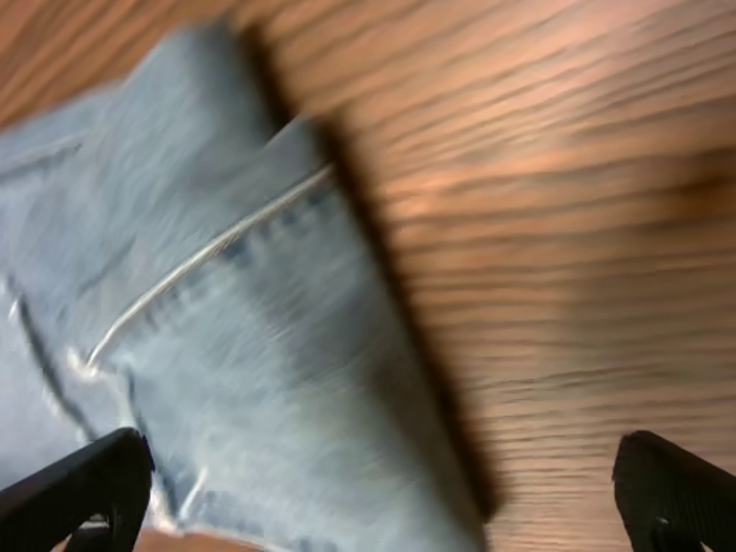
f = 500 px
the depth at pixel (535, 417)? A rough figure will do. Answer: Estimated at 17 cm.
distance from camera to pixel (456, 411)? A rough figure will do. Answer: 18 cm or so.
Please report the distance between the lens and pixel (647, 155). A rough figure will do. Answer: Roughly 13 cm from the viewpoint.
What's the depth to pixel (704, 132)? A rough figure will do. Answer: Estimated at 12 cm.
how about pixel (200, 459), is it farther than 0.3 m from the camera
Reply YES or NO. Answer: NO
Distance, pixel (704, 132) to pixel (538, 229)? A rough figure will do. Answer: It's about 5 cm.
